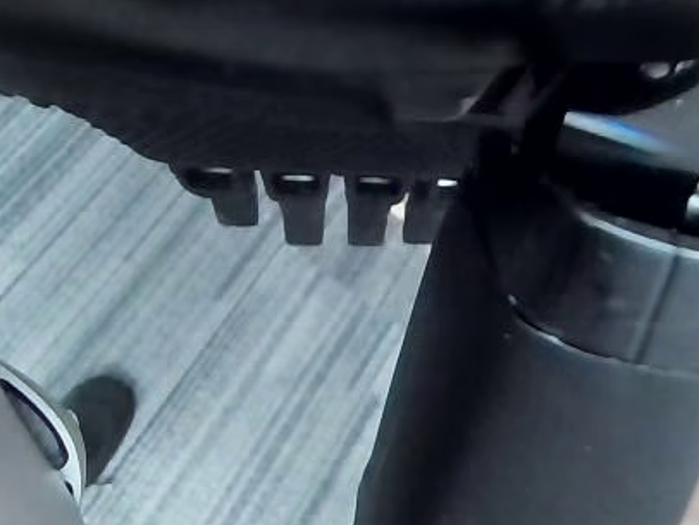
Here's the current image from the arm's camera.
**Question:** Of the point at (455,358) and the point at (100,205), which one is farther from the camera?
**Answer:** point at (100,205)

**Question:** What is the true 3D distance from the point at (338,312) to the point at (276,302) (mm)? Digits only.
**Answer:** 75

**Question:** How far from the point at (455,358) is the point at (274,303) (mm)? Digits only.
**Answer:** 562

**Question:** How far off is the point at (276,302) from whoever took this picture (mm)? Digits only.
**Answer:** 603

